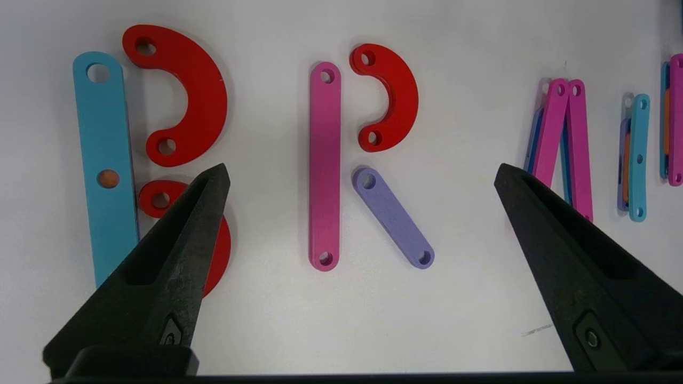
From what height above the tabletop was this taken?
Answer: 209 millimeters
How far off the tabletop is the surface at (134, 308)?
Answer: 134 millimeters
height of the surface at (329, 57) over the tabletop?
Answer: 0 millimeters
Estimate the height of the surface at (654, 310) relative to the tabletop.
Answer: 171 millimeters
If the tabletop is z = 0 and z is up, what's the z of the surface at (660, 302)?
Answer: 170 millimeters
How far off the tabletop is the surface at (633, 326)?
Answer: 171 millimeters
